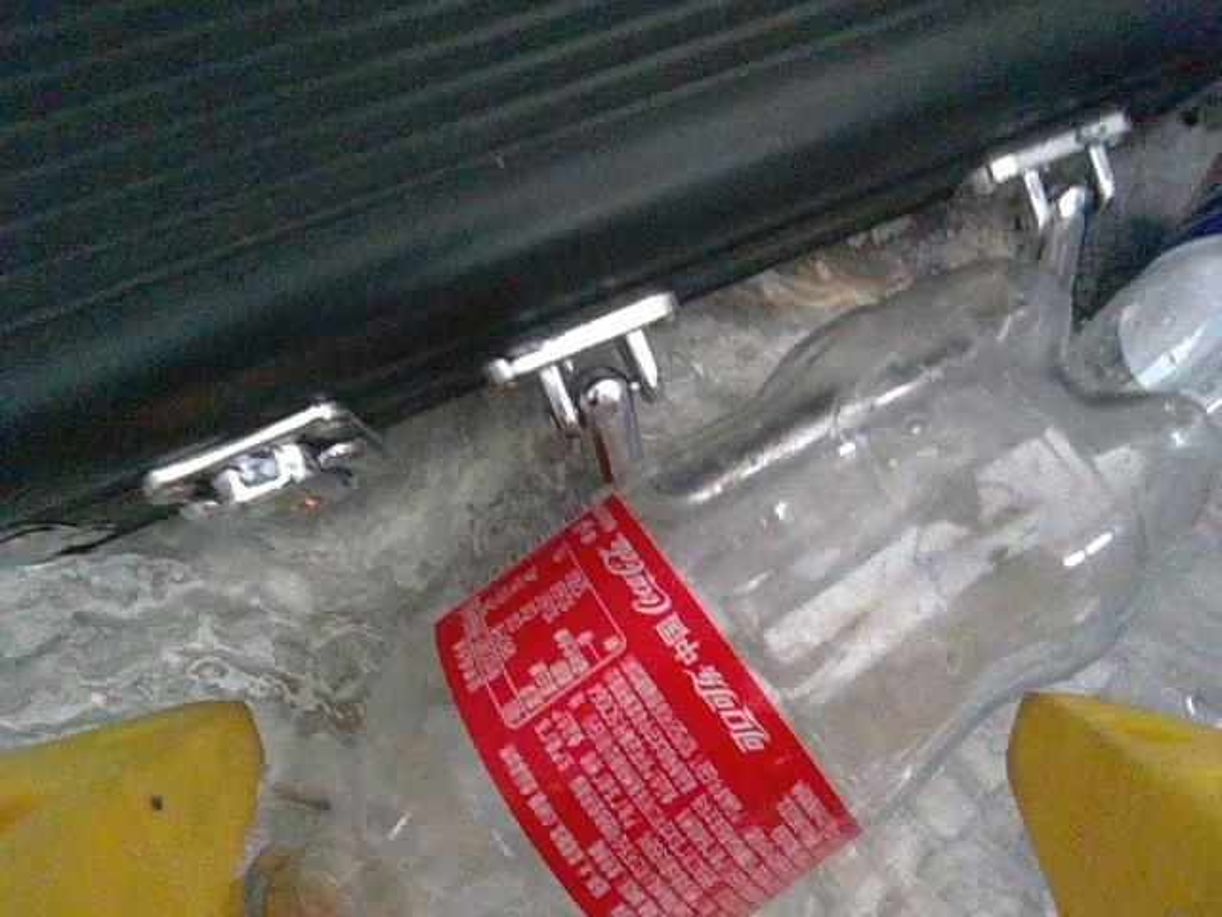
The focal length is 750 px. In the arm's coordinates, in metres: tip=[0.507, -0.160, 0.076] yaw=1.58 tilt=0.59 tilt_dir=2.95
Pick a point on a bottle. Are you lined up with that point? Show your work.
Bottle: pixel (655, 725)
Spot straight below the gripper: (630, 741)
Offset right in the picture ≈ 0.002 m
Offset up in the picture ≈ 0.004 m
Picture right, in the arm's axes = (cos(yaw), sin(yaw)) = (cos(1.58), sin(1.58)) = (-0.009, 1.000)
Picture up, in the arm's axes = (-sin(yaw), cos(yaw)) = (-1.000, -0.009)
Move = offset right * picture right + offset up * picture up = 0.002 * (-0.009, 1.000) + 0.004 * (-1.000, -0.009) = (-0.004, 0.002) m
New position = tip + move = (0.507, -0.160) + (-0.004, 0.002) = (0.503, -0.158) m
Distance to move = sqrt((-0.004)^2 + 0.002^2) = 0.004 m
Lined up (within 0.02 m)? 0.004 < 0.02, so yes
